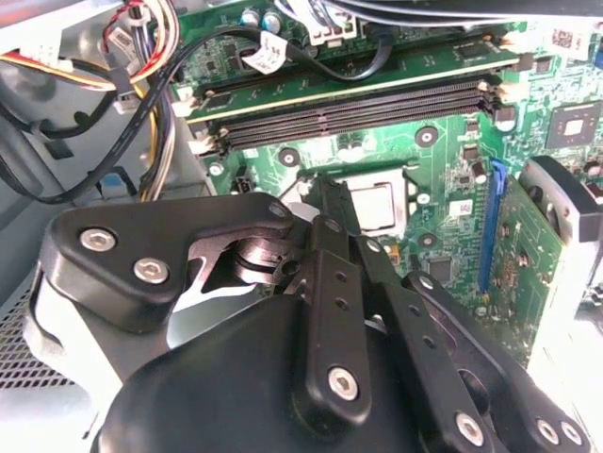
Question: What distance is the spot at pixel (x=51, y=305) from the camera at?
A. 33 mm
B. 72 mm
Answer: B.

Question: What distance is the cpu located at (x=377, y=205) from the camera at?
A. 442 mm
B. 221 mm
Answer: B.

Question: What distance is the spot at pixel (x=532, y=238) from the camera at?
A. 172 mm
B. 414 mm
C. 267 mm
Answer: A.

